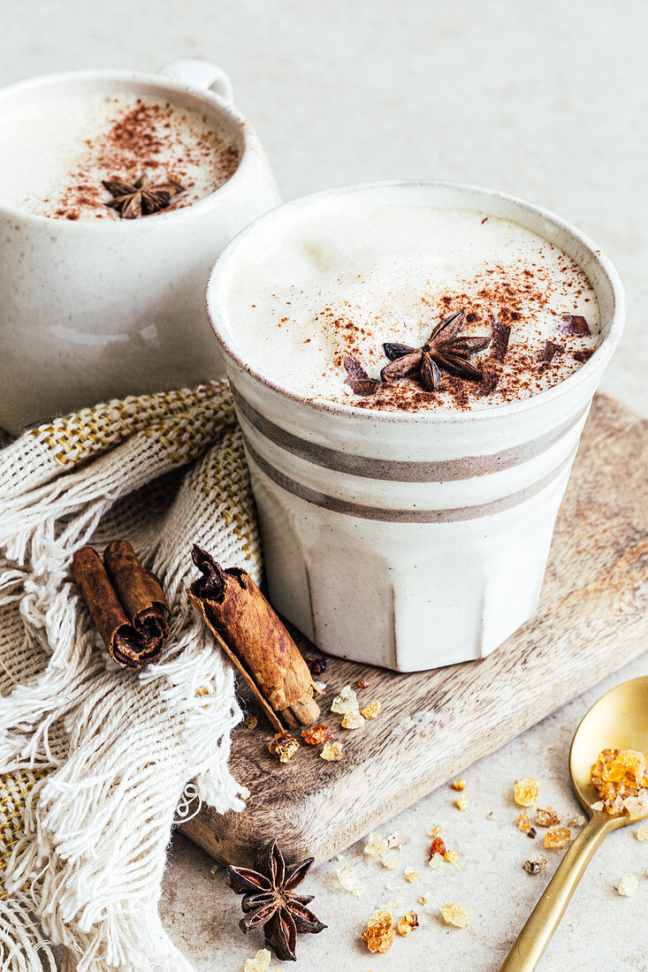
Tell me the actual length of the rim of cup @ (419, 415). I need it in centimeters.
8.8 cm.
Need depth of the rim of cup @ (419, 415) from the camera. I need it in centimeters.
31.0 cm.
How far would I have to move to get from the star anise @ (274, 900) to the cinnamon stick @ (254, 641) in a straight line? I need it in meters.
0.055 m.
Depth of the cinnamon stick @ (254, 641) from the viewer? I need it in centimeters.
34.5 cm.
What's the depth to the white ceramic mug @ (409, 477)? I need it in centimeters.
32.2 cm.
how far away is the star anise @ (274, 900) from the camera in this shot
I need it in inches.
13.1 in.
